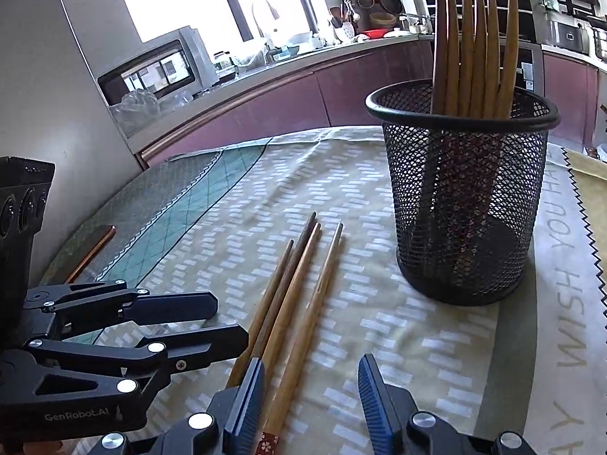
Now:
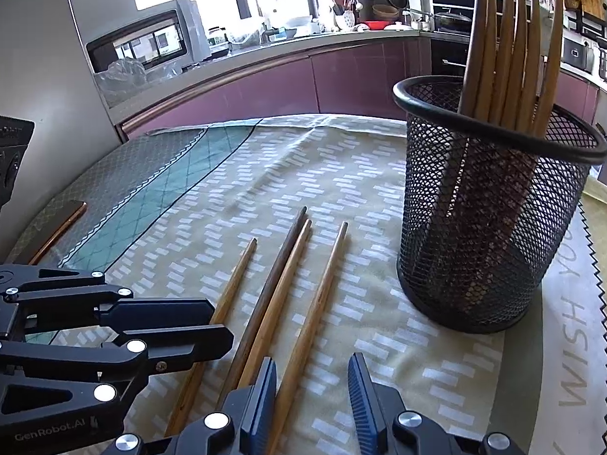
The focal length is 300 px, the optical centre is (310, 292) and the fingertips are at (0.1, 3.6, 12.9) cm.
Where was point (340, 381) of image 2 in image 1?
[349, 355]
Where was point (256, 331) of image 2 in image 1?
[274, 319]
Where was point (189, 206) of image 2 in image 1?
[212, 221]
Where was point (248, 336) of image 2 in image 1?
[267, 324]
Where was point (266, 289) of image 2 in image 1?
[282, 284]
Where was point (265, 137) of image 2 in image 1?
[276, 155]
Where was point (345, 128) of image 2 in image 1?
[347, 138]
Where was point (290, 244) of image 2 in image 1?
[302, 245]
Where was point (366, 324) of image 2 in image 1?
[370, 306]
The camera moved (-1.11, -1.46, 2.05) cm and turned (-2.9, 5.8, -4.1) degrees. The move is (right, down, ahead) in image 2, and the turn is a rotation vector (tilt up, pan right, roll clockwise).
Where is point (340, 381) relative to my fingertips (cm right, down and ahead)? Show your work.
Match in image 1: (349, 355)
Lens distortion: small
Corrected for the turn = (349, 355) rotated by (2.9, -5.8, 4.1) degrees = (314, 340)
Parallax in y = 340 − 381 = -41 px
Pixels from centre = 340 − 292 = 48 px
Depth = (focal length × move down − pixels from centre × move ahead) ÷ parallax = (300 × (-1.46) − 48 × 2.05) ÷ (-41) = (-438 − 98.4) ÷ (-41) = -536.4 ÷ (-41) = 13.1 cm
Right of the camera = (x − centre x) × depth ÷ focal length = (340 − 310) × 13.1 ÷ 300 = 1.3 cm
Down from the camera = (y − centre y) × depth ÷ focal length = (381 − 292) × 13.1 ÷ 300 = 3.9 cm
From the fingertips = (right, down, depth) − fingertips = (1.3, 3.9, 13.1) − (0.1, 3.6, 12.9) = (1.2, 0.3, 0.2) cm
Would the fingertips close on that exact spot? yes
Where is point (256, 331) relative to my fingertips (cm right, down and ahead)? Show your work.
Match in image 1: (274, 319)
Lens distortion: small
Corrected for the turn = (274, 319) rotated by (2.9, -5.8, 4.1) degrees = (242, 300)
Parallax in y = 300 − 331 = -31 px
Pixels from centre = 300 − 292 = 8 px
Depth = (focal length × move down − pixels from centre × move ahead) ÷ parallax = (300 × (-1.46) − 8 × 2.05) ÷ (-31) = (-438 − 16.4) ÷ (-31) = -454.4 ÷ (-31) = 14.7 cm
Right of the camera = (x − centre x) × depth ÷ focal length = (256 − 310) × 14.7 ÷ 300 = -2.6 cm
Down from the camera = (y − centre y) × depth ÷ focal length = (331 − 292) × 14.7 ÷ 300 = 1.9 cm
From the fingertips = (right, down, depth) − fingertips = (-2.6, 1.9, 14.7) − (0.1, 3.6, 12.9) = (-2.7, -1.7, 1.8) cm
Would the fingertips close on that exact spot? no
